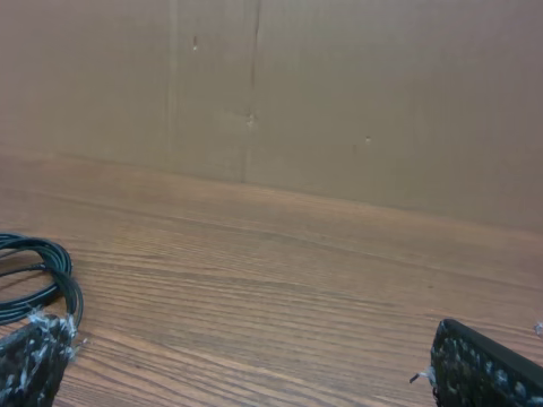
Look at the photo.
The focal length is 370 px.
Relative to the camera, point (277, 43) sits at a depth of 56 centimeters.
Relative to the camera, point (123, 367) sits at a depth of 29 centimeters.
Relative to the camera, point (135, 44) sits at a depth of 59 centimeters.
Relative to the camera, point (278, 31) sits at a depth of 55 centimeters.
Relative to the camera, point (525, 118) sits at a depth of 53 centimeters.
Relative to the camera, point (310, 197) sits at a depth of 63 centimeters.
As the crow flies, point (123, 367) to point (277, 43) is 48 centimeters.
